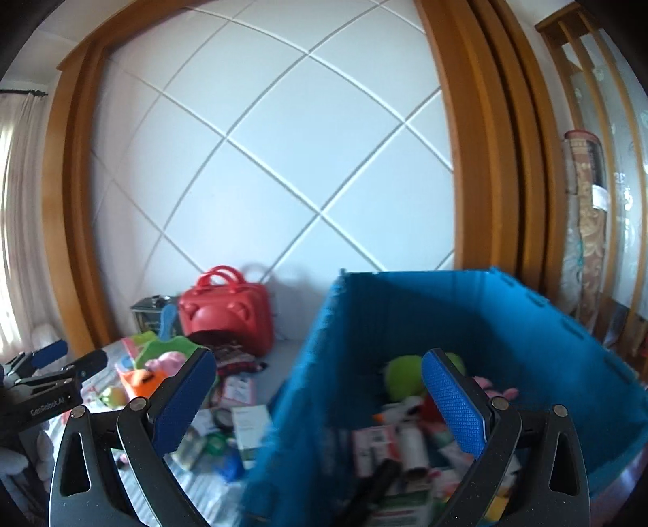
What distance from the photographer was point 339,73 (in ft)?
2.050

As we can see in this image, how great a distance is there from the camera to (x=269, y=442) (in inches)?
5.86

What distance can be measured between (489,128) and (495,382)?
0.707 meters

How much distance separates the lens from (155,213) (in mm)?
784

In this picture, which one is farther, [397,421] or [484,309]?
[484,309]

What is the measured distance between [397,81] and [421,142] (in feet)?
0.780

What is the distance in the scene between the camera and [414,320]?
1.938ft

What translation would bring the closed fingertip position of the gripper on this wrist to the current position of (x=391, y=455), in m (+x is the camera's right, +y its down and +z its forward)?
(0.113, 0.243, 0.179)

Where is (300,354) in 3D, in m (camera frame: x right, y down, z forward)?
(-0.060, 0.250, 0.785)

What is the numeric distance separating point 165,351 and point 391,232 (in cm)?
74.6

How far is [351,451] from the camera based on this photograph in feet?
1.226

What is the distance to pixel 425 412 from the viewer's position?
0.400 m

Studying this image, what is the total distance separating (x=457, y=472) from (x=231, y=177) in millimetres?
969

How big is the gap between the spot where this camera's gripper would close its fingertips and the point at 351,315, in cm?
48.1

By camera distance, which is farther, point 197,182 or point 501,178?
point 197,182

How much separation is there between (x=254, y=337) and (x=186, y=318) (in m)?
0.234

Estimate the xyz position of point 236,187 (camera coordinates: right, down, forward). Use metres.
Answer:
(-0.273, -0.294, 0.755)

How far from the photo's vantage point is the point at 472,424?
2.40 inches

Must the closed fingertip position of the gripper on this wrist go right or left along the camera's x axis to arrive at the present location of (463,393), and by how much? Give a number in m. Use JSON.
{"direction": "right", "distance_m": 0.050}

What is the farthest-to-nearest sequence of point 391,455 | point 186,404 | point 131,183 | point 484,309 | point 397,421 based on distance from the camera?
point 131,183 > point 484,309 > point 397,421 > point 391,455 > point 186,404

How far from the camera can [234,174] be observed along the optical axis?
742mm

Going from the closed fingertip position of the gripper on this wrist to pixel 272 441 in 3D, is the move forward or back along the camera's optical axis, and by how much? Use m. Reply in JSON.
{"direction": "forward", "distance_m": 0.020}

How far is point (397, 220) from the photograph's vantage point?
0.756m

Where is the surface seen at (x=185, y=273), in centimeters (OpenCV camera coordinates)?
(-50.0, -1.6, 84.2)

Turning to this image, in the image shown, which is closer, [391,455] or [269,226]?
[391,455]

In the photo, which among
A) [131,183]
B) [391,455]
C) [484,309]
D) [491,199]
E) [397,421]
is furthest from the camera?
[131,183]

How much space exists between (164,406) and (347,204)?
0.754m
